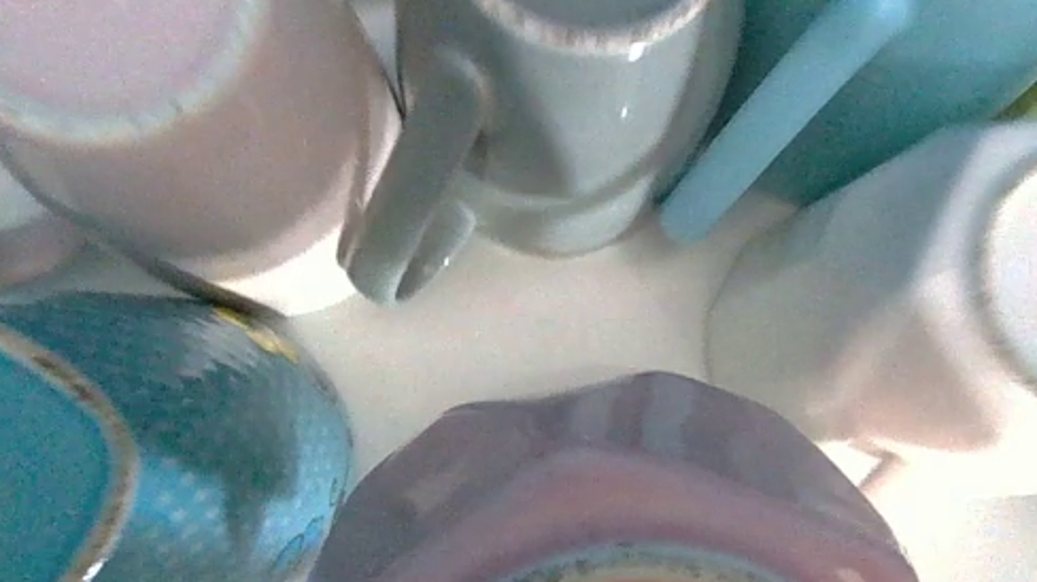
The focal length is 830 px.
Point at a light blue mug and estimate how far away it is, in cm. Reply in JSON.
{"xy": [914, 1], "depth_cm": 15.3}
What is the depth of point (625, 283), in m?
0.24
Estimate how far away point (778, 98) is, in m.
0.17
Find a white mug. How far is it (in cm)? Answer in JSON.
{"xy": [1014, 311], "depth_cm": 13.6}
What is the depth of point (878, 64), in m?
0.17
